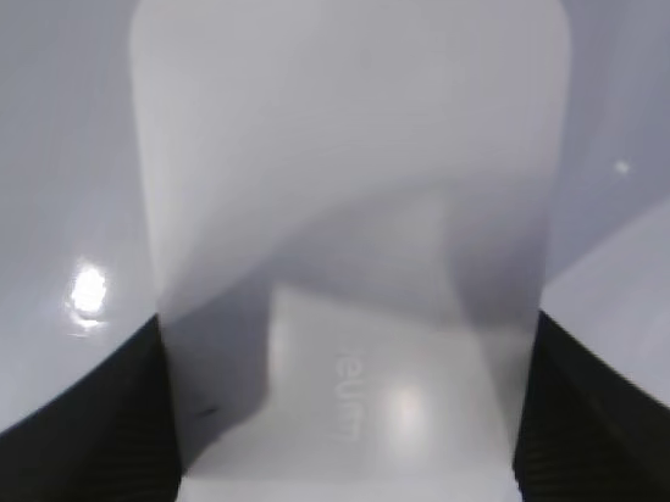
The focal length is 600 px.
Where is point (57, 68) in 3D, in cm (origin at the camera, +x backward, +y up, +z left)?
(-11.2, 3.4, 5.2)

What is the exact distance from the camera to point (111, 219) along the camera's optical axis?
0.421 ft

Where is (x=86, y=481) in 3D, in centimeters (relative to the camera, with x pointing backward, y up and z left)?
(-7.2, -2.7, 2.9)

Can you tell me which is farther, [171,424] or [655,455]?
[171,424]

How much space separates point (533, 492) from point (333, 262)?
5.2cm

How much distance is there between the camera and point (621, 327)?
0.498 feet

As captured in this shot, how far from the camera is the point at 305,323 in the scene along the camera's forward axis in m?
0.096

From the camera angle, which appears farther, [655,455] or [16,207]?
[16,207]

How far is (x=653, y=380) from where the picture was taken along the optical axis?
162 millimetres

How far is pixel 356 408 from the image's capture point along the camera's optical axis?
103 millimetres

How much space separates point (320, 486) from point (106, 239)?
67 millimetres

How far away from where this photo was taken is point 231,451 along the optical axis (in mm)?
108

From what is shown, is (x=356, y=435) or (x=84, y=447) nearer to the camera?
(x=84, y=447)

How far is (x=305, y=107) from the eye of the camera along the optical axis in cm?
8.3

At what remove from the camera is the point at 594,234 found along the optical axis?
0.137 m

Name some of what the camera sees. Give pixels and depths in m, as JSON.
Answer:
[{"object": "eraser", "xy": [352, 187], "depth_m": 0.086}]

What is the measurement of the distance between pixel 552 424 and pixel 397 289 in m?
0.031

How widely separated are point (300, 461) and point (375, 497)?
0.61 inches
